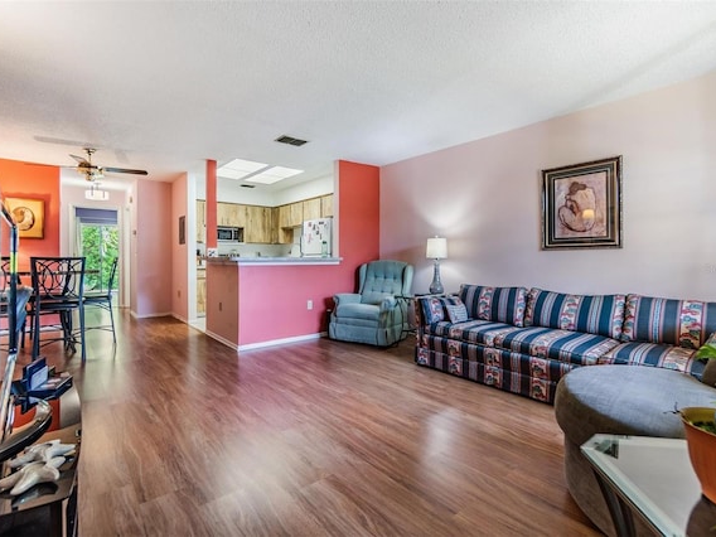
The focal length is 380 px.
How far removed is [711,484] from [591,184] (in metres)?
3.03

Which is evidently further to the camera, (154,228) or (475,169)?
(154,228)

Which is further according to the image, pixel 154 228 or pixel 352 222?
pixel 154 228

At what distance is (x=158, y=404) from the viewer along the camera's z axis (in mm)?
2607

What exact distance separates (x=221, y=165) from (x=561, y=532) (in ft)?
17.7

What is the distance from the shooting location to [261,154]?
474cm

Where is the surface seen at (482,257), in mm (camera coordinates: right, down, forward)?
(1366, -118, 4185)

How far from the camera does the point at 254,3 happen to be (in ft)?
6.32

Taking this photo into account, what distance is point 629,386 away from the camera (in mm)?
1712

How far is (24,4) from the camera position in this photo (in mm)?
1893

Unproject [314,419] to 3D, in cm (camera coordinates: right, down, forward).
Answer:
(-28, 97, 242)

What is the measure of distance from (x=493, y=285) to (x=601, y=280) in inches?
40.1

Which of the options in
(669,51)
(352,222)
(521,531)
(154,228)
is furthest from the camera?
(154,228)

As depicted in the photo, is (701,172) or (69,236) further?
(69,236)

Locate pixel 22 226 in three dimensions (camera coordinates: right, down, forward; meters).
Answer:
(-4.52, -0.57, 4.90)

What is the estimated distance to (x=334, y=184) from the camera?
16.8 ft

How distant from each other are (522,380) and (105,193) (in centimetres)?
533

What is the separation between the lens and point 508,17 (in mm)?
2072

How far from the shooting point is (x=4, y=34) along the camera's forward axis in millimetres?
2134

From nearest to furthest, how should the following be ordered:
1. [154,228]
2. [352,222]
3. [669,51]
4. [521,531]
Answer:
[521,531] < [669,51] < [352,222] < [154,228]

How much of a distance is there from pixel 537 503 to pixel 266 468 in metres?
1.24

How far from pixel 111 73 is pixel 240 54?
3.31ft

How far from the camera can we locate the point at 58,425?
1.12 m
